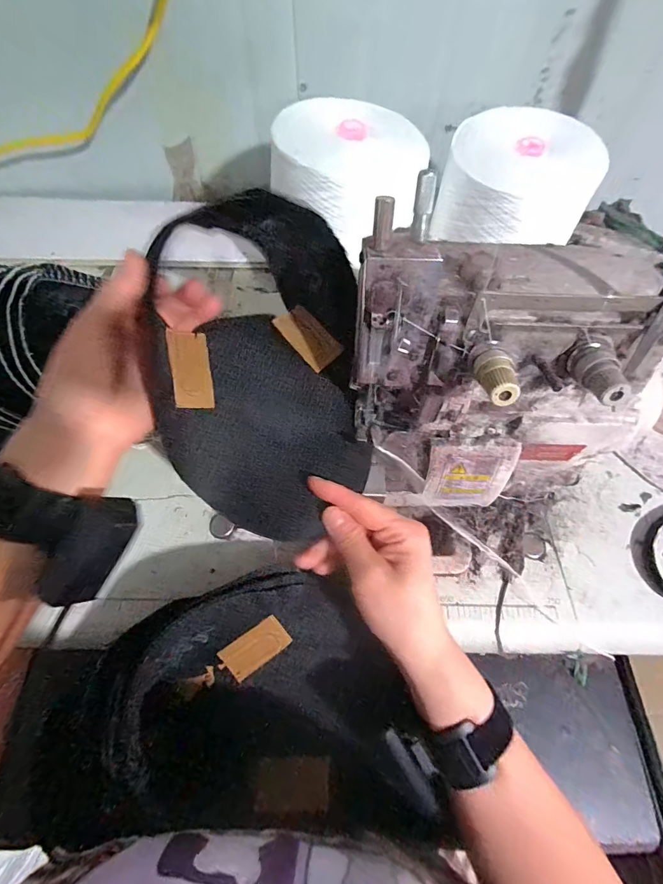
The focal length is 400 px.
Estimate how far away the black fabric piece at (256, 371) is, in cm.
30.9
